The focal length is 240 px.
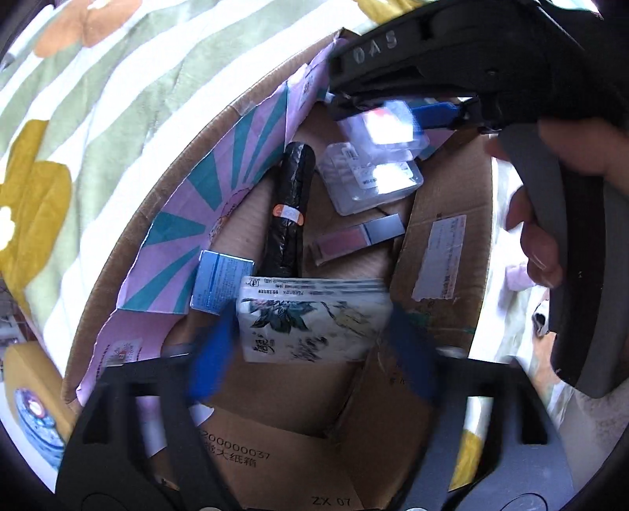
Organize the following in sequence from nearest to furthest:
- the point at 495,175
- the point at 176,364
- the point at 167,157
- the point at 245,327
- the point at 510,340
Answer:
1. the point at 176,364
2. the point at 245,327
3. the point at 495,175
4. the point at 167,157
5. the point at 510,340

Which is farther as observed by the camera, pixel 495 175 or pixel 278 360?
pixel 495 175

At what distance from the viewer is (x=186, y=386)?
2.17 inches

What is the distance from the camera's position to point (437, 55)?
4.9 cm

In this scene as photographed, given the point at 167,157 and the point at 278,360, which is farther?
the point at 167,157

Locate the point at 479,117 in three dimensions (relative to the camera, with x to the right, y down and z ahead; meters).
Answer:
(0.102, -0.076, 0.109)

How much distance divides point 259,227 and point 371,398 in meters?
0.152

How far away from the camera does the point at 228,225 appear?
0.178 metres

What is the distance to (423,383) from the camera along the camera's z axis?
62 millimetres

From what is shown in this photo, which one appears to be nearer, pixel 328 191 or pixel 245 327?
pixel 245 327

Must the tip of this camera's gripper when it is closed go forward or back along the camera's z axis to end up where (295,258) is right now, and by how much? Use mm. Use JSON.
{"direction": "forward", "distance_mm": 31}

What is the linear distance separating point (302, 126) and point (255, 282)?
175mm

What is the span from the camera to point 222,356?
0.260 ft

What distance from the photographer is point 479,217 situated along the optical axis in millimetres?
139

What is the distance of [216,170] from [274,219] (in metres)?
0.058

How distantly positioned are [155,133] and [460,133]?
28.8 cm

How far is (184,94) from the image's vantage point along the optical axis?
18.6 cm

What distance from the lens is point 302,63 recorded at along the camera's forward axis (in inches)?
4.95

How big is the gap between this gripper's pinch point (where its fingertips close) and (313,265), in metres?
0.062

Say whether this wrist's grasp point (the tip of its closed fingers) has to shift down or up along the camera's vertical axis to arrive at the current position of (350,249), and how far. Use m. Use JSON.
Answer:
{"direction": "up", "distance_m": 0.028}

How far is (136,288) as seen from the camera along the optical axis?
0.083 m

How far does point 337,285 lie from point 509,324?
0.335 metres

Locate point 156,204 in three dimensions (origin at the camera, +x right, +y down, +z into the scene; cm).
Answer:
(-6.4, -1.5, 8.2)

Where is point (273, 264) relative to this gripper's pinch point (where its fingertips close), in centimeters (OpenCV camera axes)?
(-2.7, -1.9, 2.5)

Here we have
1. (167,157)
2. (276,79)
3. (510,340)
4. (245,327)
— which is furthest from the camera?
(510,340)

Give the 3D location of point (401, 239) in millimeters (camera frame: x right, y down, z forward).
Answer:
(79, -1, 212)

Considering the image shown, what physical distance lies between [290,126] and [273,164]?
0.035m
